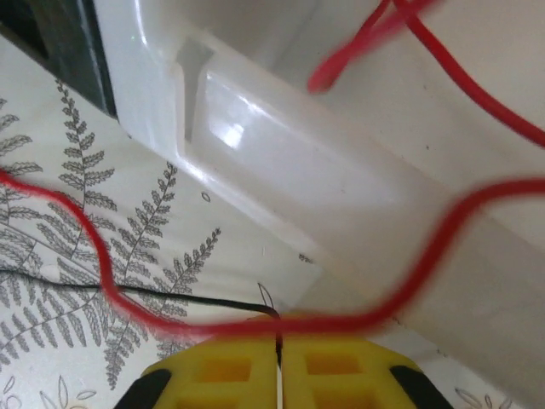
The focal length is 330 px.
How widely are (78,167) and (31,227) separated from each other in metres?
0.026

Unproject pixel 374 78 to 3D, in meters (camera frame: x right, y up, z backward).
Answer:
(0.025, 0.032, -0.084)

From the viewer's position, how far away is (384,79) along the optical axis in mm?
84

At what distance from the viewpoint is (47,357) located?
0.106 metres

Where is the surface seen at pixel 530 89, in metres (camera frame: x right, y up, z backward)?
(0.062, 0.028, -0.079)

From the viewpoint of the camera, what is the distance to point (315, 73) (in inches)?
3.39

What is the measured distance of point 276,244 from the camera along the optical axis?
9.3 cm

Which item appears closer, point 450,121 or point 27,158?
point 450,121

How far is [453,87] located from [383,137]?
0.068 feet

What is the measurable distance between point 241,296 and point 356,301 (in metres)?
0.032

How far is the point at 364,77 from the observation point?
0.277 feet

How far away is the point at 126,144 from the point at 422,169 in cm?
8.3

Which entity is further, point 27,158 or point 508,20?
point 27,158

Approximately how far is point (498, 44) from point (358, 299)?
7.3 centimetres

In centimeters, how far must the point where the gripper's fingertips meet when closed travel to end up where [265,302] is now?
0.9

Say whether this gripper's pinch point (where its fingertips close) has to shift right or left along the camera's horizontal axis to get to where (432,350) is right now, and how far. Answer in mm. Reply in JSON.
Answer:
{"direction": "right", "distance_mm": 41}

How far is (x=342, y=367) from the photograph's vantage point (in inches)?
2.82

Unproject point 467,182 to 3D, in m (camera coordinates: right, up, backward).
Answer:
(0.048, 0.005, -0.083)

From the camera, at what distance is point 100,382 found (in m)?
0.103

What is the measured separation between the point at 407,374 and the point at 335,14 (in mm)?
83

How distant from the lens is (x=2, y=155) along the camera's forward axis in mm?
105

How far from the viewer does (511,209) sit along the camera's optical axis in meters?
0.082

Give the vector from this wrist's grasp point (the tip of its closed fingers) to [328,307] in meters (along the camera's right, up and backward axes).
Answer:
(0.014, 0.007, 0.001)

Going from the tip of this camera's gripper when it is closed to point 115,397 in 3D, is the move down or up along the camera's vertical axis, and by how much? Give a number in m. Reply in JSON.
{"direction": "down", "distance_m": 0.025}

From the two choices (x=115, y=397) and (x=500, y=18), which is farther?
(x=115, y=397)
